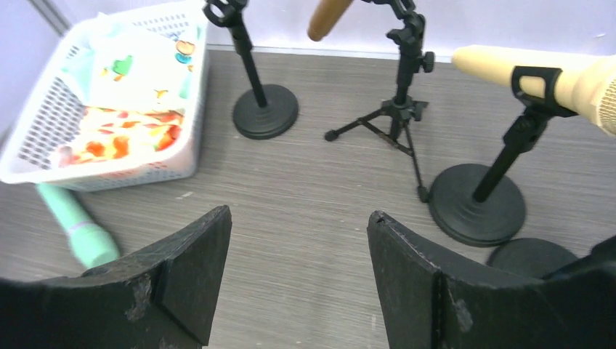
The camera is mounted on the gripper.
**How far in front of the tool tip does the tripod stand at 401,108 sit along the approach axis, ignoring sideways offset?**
Approximately 224 millimetres

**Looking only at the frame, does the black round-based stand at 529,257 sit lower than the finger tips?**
Yes

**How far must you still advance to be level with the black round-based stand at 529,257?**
Approximately 69 millimetres

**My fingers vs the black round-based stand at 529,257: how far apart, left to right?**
249 millimetres right

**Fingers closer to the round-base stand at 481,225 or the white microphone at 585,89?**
The white microphone

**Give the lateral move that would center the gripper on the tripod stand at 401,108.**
121 millimetres right

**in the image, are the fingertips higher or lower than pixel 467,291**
Higher

